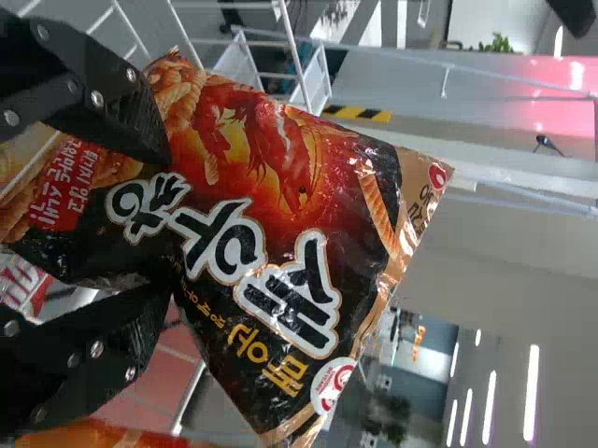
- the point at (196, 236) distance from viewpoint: 15 centimeters.
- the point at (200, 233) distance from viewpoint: 15 centimeters.
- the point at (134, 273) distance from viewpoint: 16 centimeters.
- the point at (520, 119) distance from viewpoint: 157 centimeters.
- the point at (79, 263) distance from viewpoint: 16 centimeters.
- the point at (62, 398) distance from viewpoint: 11 centimeters.
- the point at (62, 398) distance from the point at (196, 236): 7 centimeters.
